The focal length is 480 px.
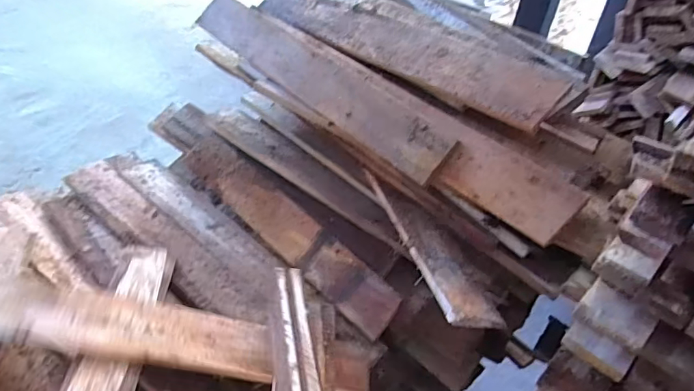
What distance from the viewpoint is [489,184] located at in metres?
0.57

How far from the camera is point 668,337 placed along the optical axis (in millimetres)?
461

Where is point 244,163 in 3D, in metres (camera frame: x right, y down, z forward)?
(-0.166, -0.052, 0.776)

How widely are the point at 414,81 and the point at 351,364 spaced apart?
1.220 ft

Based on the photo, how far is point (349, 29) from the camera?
710 mm

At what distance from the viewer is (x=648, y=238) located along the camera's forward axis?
1.300ft

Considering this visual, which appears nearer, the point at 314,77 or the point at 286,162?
the point at 314,77

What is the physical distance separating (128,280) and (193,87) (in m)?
2.00

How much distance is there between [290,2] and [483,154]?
43.3cm

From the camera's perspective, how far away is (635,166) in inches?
16.10

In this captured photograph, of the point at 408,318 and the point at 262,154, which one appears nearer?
the point at 408,318

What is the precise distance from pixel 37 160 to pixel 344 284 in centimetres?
179.3

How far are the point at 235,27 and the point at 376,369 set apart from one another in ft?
1.85

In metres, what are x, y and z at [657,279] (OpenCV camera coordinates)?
(0.269, 0.073, 0.432)

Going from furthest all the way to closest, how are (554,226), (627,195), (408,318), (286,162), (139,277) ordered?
(286,162) → (408,318) → (139,277) → (554,226) → (627,195)

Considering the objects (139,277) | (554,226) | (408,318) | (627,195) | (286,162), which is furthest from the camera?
(286,162)

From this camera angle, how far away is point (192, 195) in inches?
31.40

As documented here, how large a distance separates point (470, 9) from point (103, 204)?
6.570 ft

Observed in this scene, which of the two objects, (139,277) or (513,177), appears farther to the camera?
(139,277)

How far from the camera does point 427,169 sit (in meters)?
0.58

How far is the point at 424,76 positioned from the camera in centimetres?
62.5

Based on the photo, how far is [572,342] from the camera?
510mm

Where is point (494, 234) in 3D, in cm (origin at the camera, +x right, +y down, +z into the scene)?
(18.0, 4.7, 59.7)
